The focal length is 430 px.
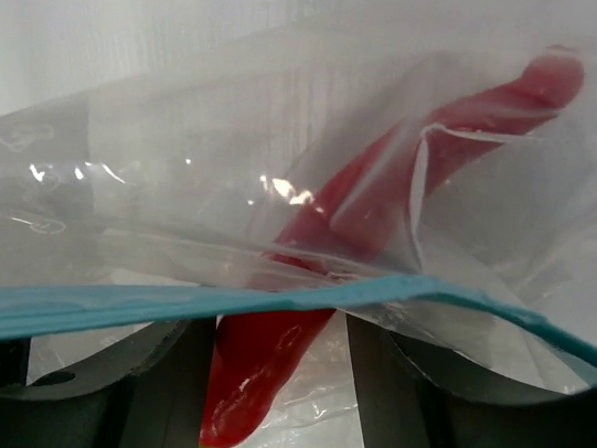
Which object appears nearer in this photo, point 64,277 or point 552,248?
point 552,248

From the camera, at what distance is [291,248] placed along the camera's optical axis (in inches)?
5.02

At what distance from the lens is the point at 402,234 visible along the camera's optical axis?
12.4 cm

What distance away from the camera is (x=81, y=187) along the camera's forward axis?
0.193 meters

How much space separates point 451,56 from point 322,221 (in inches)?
2.14

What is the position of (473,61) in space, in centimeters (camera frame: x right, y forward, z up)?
(4.4, 10.9, 4.1)

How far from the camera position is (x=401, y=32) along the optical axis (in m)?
0.115

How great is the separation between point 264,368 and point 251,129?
75 mm

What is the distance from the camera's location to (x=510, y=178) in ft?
0.364

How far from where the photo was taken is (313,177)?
13.6cm

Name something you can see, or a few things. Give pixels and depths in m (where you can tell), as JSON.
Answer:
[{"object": "red chili pepper", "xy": [381, 188], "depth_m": 0.121}, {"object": "zip-top bag", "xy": [161, 155], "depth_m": 0.165}, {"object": "light blue zip strip", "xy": [139, 304]}]

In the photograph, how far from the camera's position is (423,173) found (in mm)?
117

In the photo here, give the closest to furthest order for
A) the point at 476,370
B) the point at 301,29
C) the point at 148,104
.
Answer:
the point at 476,370 < the point at 301,29 < the point at 148,104

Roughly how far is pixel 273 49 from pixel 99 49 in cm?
8.0

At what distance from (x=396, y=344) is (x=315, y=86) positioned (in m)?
0.078

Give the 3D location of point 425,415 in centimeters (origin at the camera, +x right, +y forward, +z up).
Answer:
(1.9, 6.5, -2.9)

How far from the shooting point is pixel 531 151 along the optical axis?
0.107 meters

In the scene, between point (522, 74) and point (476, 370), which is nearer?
point (476, 370)
